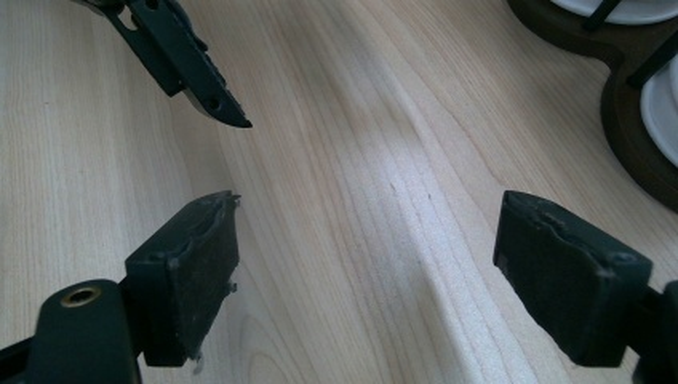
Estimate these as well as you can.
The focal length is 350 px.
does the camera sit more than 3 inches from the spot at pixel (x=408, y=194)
yes

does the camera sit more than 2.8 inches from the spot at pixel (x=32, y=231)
yes

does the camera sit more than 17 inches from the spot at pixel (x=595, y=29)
no

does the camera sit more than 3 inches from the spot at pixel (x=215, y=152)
yes

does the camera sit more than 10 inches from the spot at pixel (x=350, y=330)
no

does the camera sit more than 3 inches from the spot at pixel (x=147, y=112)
yes

